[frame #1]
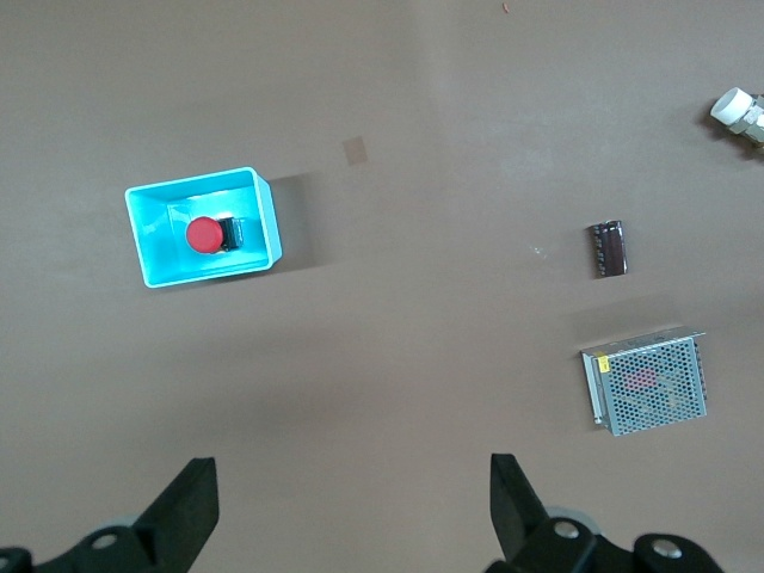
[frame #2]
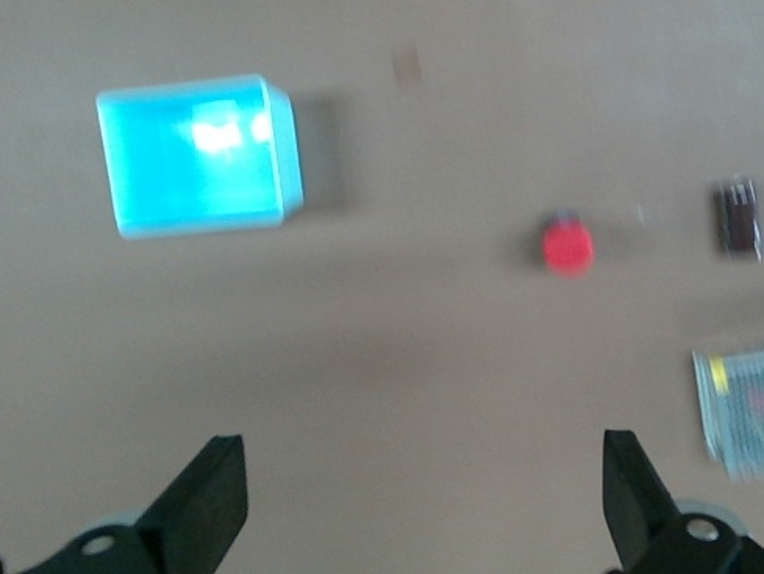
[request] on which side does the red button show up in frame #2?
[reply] right
